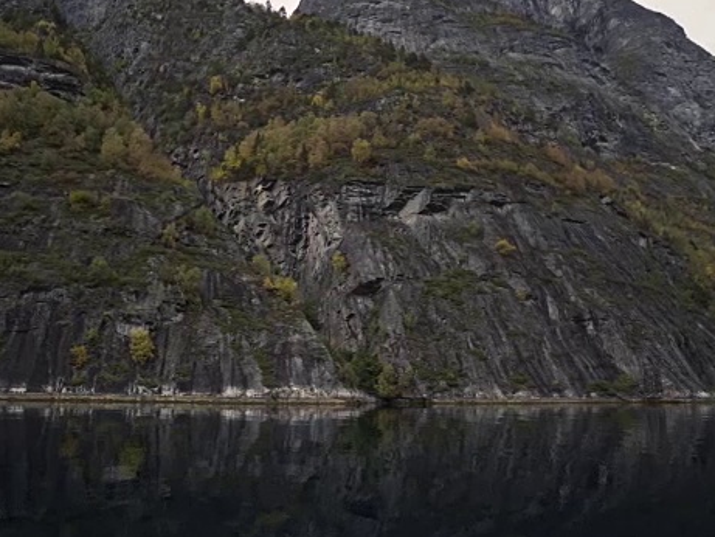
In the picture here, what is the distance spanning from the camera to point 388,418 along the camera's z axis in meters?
64.9

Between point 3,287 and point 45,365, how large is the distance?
952 cm

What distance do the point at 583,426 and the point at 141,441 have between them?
109 ft

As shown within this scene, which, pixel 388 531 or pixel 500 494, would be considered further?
pixel 500 494

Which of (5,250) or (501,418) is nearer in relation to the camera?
(501,418)

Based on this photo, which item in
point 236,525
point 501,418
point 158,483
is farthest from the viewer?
point 501,418

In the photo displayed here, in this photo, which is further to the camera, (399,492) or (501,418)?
(501,418)

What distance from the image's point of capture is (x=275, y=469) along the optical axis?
33.8 metres

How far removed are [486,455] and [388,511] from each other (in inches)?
607

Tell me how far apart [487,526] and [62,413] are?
39.7 metres

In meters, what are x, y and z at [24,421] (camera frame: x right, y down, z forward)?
(-19.90, 9.12, 48.76)

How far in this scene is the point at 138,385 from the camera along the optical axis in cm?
7041

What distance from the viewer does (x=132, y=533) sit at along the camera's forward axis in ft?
70.6

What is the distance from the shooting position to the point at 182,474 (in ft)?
103

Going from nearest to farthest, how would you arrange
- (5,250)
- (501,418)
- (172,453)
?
(172,453) → (501,418) → (5,250)

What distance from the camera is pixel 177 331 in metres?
76.4

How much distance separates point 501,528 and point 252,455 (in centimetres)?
1618

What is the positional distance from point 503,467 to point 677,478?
7259mm

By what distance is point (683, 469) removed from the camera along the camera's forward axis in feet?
125

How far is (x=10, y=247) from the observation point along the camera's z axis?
78.3 metres

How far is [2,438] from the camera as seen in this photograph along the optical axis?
129 ft

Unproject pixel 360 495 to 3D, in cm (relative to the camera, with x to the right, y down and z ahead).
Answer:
(10, 799, 2891)

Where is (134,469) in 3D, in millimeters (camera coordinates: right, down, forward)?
(-8696, 7819, 31878)
